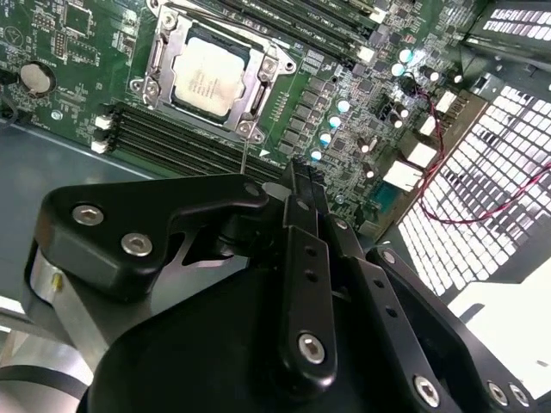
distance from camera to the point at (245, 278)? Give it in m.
The depth is 0.085m.
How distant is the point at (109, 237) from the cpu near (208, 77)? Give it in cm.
That's roughly 18.3cm.
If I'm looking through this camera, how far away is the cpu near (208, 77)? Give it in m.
About 0.229m from the camera.
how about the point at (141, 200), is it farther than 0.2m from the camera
no
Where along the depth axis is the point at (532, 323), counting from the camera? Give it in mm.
383mm, roughly.
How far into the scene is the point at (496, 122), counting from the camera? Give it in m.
The depth is 0.190m.
